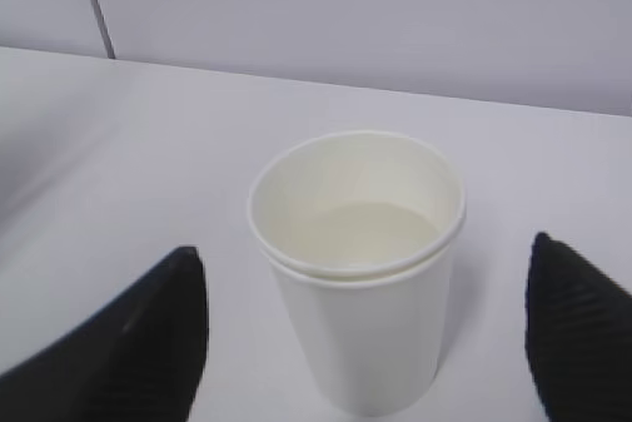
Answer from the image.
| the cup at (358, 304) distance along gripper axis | 5.4 centimetres |
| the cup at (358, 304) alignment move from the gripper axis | 0.1 centimetres to the left, 4.8 centimetres down |
